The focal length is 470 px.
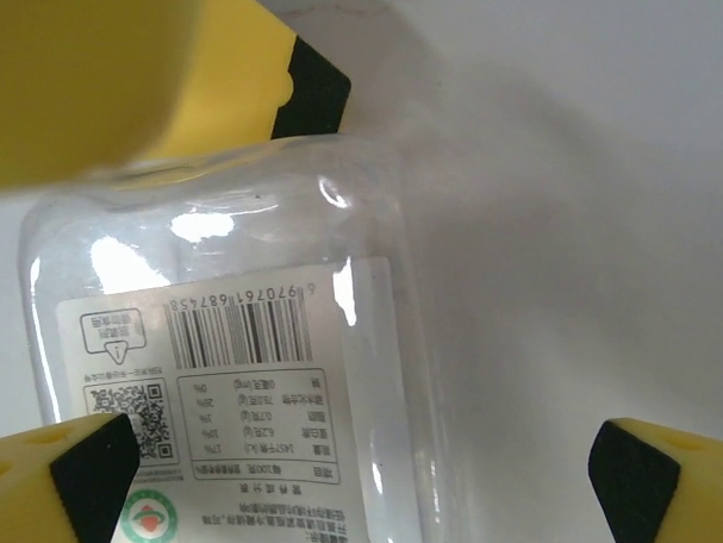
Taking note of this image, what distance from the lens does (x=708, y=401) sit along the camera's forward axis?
0.114 metres

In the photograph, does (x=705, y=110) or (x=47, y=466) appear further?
(x=705, y=110)

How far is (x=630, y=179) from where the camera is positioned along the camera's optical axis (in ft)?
0.376

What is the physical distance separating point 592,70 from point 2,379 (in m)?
0.214

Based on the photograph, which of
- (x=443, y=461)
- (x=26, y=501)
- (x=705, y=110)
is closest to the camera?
(x=26, y=501)

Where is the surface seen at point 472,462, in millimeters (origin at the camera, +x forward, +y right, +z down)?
(129, 31, 53)

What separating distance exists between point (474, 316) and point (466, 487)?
4.8 centimetres

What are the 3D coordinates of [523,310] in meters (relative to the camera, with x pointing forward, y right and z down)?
(0.123, 0.042, 0.010)

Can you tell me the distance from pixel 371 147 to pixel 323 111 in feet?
0.071

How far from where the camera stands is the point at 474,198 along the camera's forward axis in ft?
0.407

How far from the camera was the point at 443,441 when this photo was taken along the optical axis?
0.131 m

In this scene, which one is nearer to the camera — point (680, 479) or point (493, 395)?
point (680, 479)

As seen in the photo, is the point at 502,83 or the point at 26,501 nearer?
the point at 26,501

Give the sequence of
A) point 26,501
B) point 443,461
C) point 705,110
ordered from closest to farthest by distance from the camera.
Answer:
point 26,501 → point 705,110 → point 443,461

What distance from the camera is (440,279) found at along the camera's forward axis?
12.8 cm

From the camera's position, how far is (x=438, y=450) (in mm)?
131

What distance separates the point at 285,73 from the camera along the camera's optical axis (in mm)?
101

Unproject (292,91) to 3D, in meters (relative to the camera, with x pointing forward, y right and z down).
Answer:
(0.104, -0.015, -0.040)

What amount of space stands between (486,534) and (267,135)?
12.1 cm

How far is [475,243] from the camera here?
0.125 metres

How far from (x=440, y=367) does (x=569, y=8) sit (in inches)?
3.82

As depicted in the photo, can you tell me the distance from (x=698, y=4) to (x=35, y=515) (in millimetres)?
164

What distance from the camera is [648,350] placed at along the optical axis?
4.59 inches
